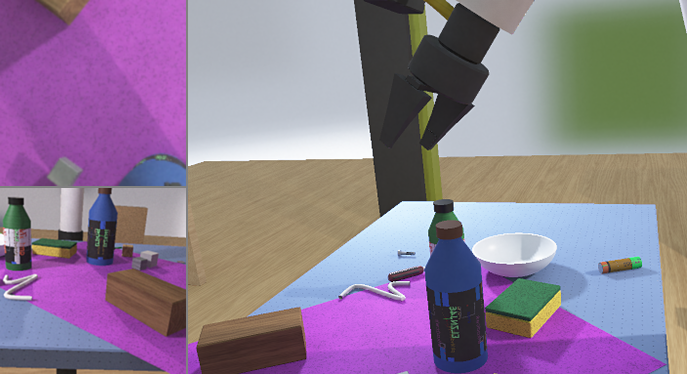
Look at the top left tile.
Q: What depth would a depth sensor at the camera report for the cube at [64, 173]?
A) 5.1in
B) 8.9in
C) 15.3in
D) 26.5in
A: C
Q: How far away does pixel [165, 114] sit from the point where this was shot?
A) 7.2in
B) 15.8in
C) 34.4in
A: B
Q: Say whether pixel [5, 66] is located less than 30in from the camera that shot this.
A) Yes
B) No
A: A
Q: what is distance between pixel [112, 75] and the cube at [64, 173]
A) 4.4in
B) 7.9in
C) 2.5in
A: A
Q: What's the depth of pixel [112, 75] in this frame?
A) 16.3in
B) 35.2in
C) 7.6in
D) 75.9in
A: A
